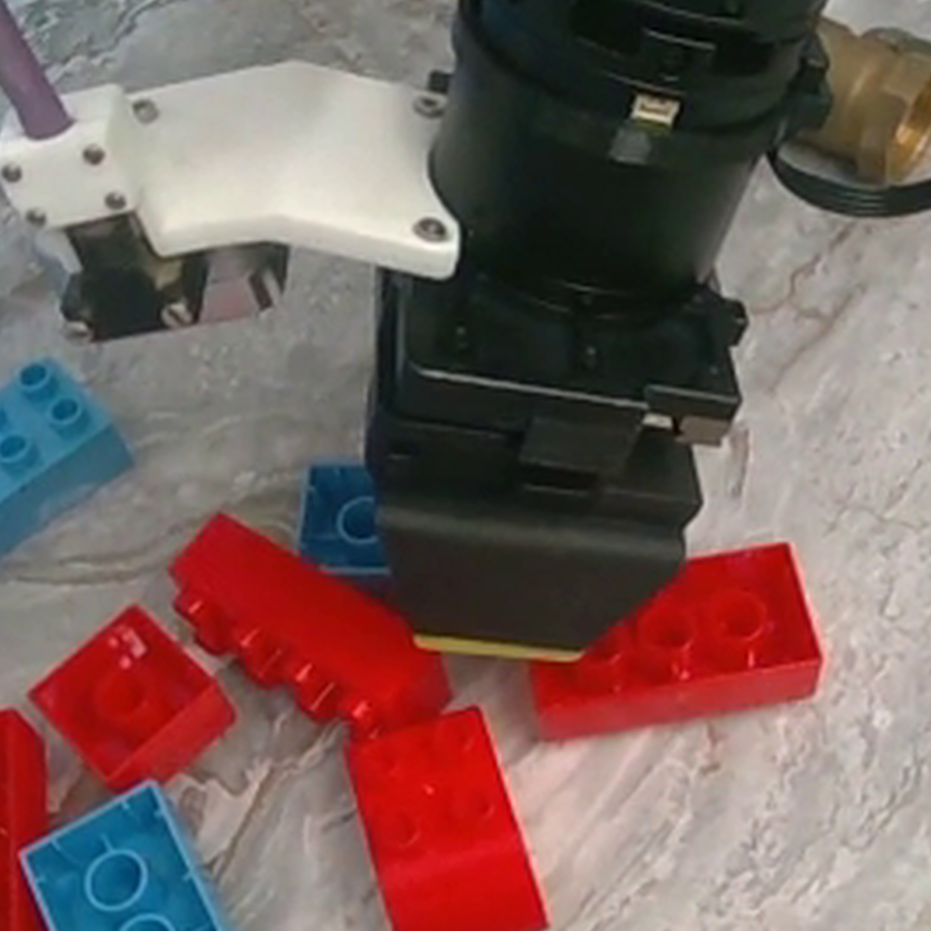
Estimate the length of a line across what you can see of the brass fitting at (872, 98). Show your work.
Real size: about 3.4 cm
Edges: (852, 165), (888, 48)
Size in pixels = sqrt((888 - 852)^2 + (165 - 48)^2) = 122 px
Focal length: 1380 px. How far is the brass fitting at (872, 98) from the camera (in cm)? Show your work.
Distance from the camera = focal length * real size / size in pixels = 1380 * 3.4 / 122 = 38.5 cm
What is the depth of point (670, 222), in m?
0.234
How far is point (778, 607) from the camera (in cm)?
31.6
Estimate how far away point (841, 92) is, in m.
0.390
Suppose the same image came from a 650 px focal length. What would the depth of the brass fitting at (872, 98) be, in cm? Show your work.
Distance from the camera = focal length * real size / size in pixels = 650 * 3.4 / 122 = 18.1 cm
